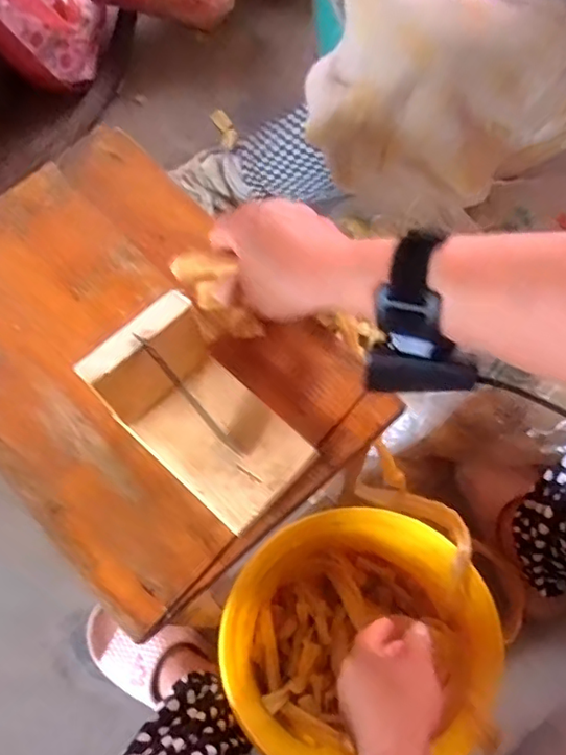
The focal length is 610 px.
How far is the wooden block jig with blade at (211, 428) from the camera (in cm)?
37.7
